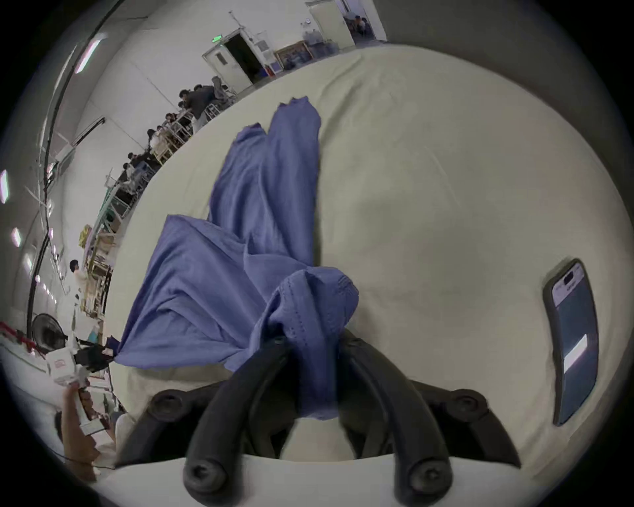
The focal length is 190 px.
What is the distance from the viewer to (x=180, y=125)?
127.29 inches

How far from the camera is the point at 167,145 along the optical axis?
11.046 feet

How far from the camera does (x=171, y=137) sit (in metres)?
3.49

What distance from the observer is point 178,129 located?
3294mm

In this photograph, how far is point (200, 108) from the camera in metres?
2.84
